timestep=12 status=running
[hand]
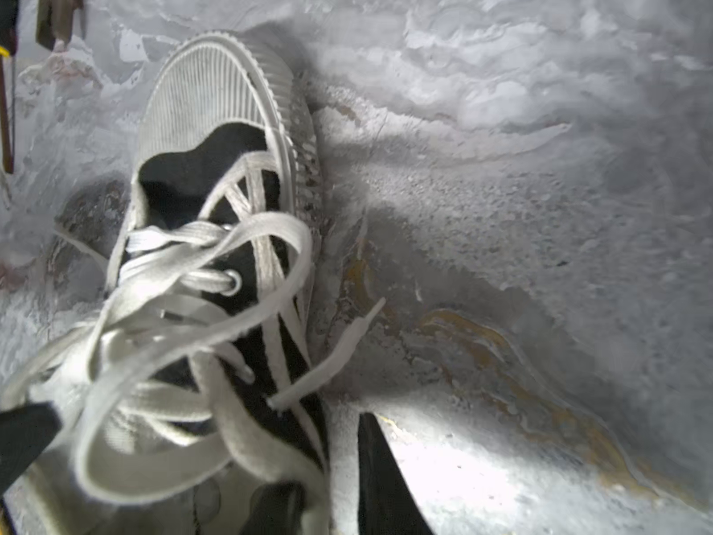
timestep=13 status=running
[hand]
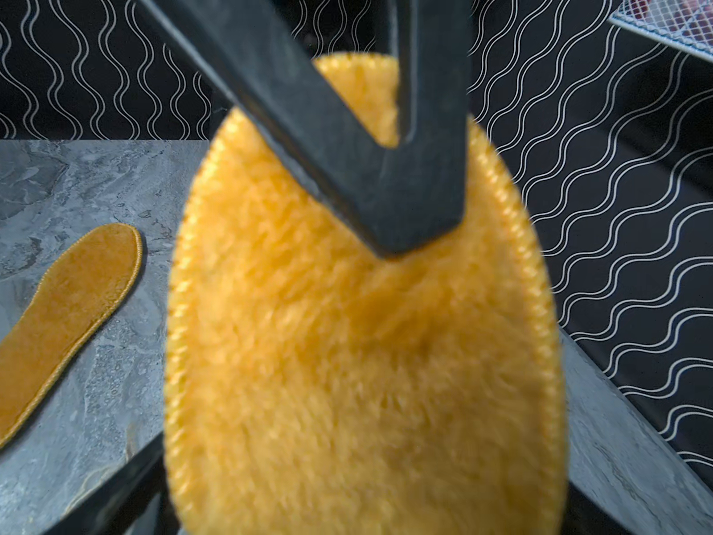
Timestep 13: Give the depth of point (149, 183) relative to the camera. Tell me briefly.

0.410 meters from the camera.

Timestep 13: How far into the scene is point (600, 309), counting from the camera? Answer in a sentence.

I'd say 0.461 meters.

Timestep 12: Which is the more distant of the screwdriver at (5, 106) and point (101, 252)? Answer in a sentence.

It's the screwdriver at (5, 106).

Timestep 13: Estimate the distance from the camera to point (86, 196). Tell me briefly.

Close to 0.365 meters.

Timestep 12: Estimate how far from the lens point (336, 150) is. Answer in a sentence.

It's about 0.141 meters away.

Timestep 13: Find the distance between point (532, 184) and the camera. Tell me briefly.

Roughly 0.511 meters.

